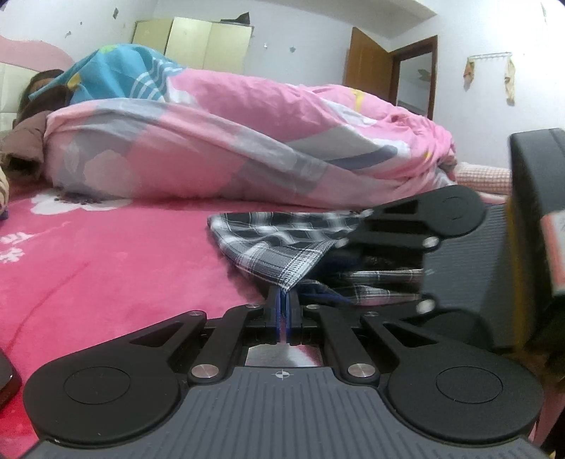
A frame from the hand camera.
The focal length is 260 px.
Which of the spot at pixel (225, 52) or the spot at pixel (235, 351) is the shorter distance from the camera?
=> The spot at pixel (235, 351)
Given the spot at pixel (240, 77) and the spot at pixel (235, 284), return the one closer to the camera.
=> The spot at pixel (235, 284)
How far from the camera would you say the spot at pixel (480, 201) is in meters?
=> 0.118m
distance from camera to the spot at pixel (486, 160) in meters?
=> 1.398m
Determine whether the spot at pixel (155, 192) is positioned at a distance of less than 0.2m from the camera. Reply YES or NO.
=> NO
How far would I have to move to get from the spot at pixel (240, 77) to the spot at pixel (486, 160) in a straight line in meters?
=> 1.792m
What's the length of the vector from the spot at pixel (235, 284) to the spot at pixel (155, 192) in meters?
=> 0.309m
